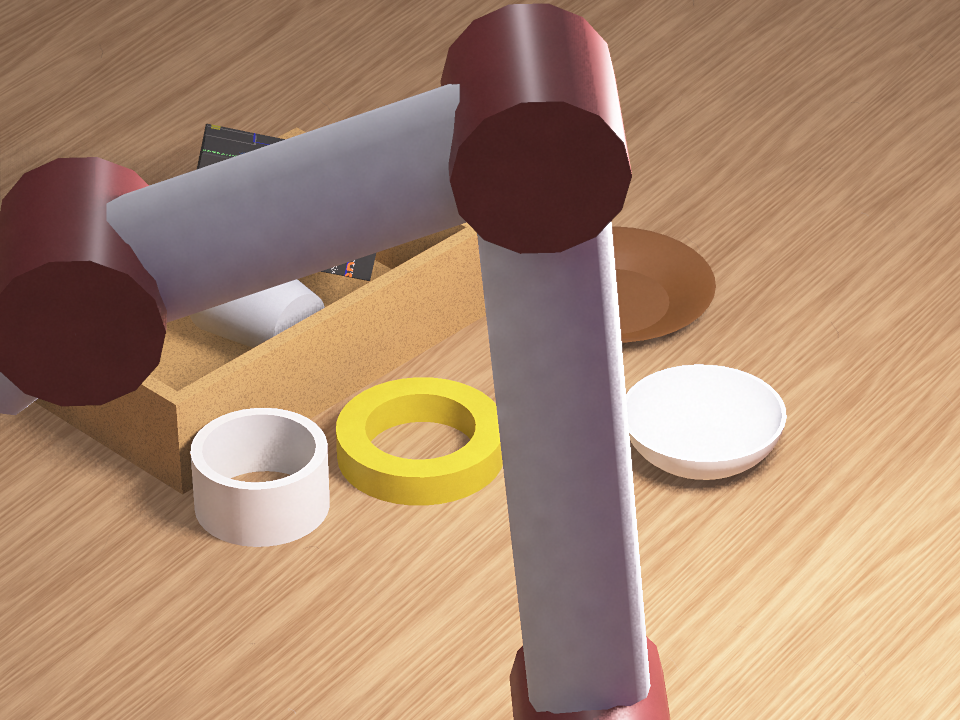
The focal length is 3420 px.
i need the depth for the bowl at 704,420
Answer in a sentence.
The depth is 238 centimetres.
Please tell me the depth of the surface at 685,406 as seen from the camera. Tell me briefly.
Around 238 centimetres.
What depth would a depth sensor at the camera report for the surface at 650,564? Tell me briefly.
226 centimetres or so.
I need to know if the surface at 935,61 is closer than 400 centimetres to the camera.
yes
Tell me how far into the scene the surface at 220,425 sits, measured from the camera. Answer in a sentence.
The camera is 231 centimetres from the surface at 220,425.
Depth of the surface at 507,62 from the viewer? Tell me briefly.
About 161 centimetres.
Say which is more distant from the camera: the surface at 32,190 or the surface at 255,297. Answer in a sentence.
The more distant is the surface at 255,297.
